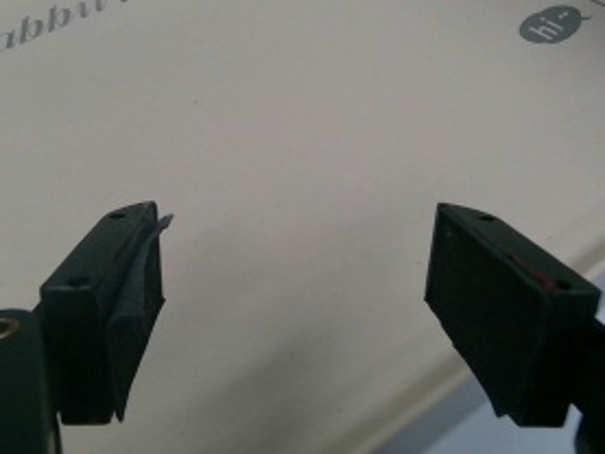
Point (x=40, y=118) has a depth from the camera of 17.5 cm.
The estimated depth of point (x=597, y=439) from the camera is 6.9 cm.
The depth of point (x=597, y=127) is 18.4 cm.
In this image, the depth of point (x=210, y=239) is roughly 15.3 cm.
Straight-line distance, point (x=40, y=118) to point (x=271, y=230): 10.4 cm.
